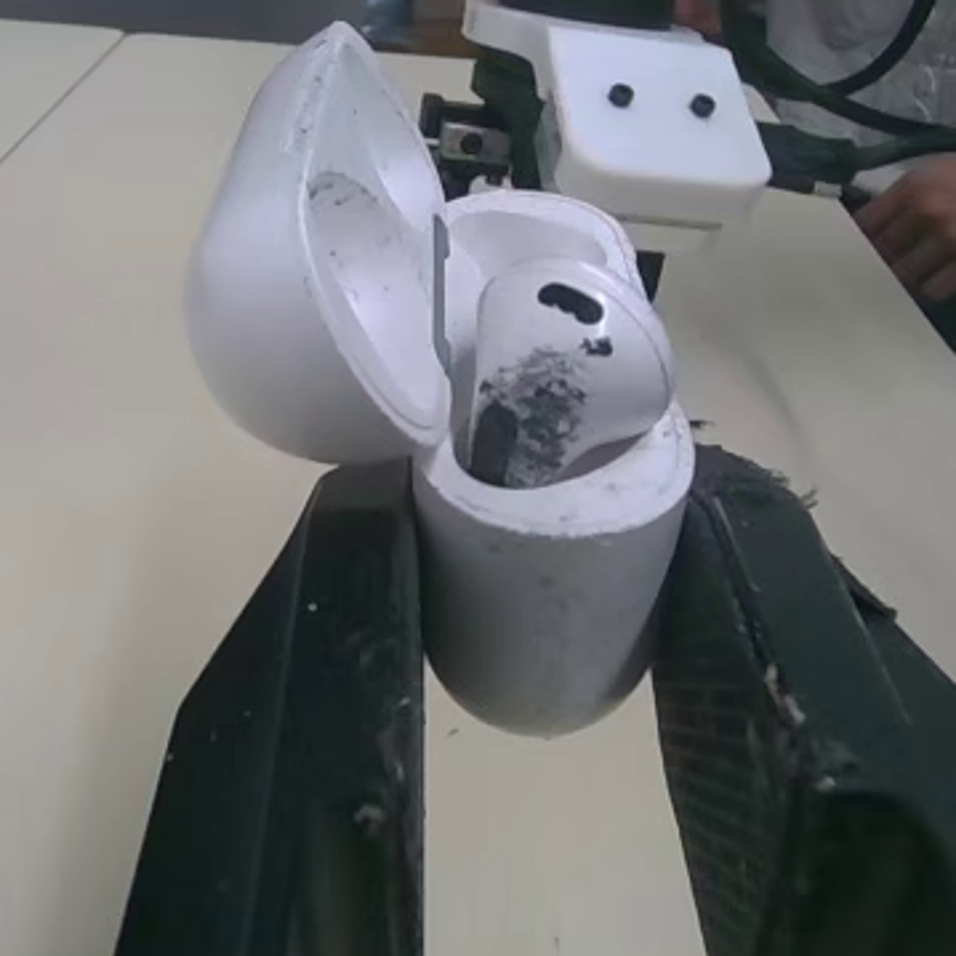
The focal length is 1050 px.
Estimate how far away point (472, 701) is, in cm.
8.2
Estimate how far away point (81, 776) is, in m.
0.208
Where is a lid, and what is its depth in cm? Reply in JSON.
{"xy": [318, 288], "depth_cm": 6.7}
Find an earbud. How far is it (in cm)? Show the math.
Pixel: (571, 344)
Opposite edges: (568, 471), (582, 261)
Size in the image = √((582 − 568)² + (471 − 261)²) = 210 px
True size ≈ 1.5 cm
Depth = focal length × true size / size in the image = 1050 × 1.5 / 210 = 7.5 cm
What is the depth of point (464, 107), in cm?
28.3
